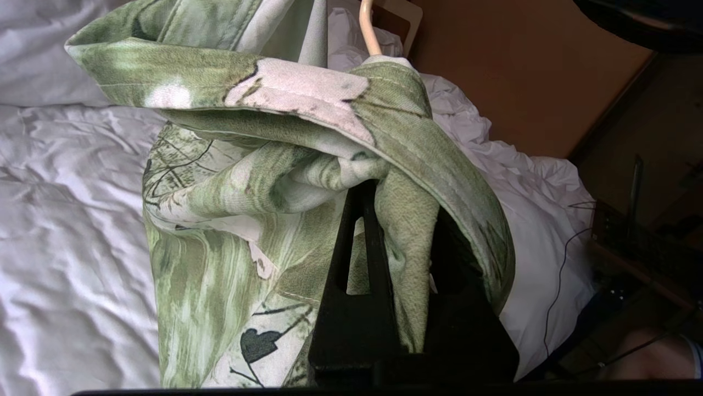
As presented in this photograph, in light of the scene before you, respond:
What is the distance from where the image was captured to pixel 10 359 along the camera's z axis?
0.35 metres

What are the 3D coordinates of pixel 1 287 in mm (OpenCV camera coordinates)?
(-394, 97, 396)

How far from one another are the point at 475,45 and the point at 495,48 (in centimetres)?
14.2

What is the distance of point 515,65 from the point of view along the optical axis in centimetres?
201.2

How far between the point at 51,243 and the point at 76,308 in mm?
109

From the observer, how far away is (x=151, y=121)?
796 millimetres

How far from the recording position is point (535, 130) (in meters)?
1.94

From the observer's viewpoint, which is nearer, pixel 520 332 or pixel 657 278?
pixel 657 278

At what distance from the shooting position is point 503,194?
4.090ft

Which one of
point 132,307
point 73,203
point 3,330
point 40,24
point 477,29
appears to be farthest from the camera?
point 477,29

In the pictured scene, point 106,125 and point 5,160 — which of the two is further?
point 106,125

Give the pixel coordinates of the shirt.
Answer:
(230, 220)

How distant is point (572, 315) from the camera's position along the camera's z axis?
3.419 feet

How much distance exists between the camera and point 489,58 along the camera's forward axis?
2.15 meters

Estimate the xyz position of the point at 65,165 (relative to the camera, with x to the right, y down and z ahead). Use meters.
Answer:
(-0.475, -0.060, 0.583)

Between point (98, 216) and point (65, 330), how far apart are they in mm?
192

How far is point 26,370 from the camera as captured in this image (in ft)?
1.14

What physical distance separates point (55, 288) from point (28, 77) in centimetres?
45.6
